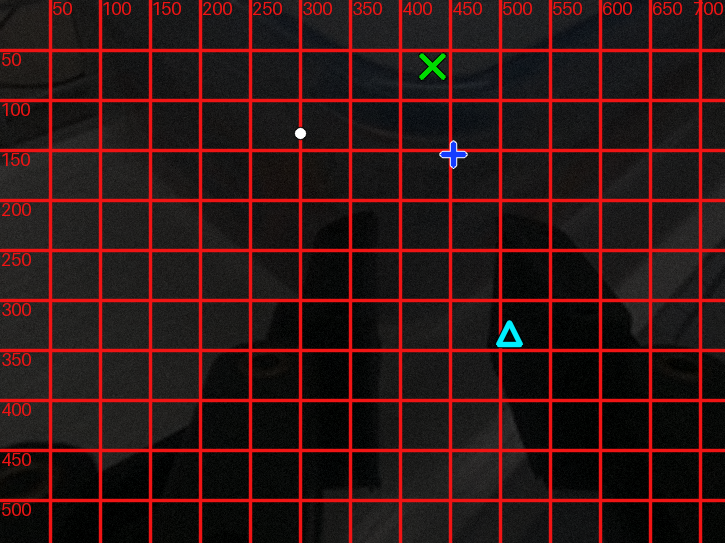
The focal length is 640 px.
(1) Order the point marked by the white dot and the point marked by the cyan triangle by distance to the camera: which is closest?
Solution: The point marked by the cyan triangle
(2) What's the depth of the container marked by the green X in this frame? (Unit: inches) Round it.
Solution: 4 inches
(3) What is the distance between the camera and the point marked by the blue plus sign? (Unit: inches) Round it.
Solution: 4 inches
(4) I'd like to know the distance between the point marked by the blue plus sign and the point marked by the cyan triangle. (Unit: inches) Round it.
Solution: 1 inch
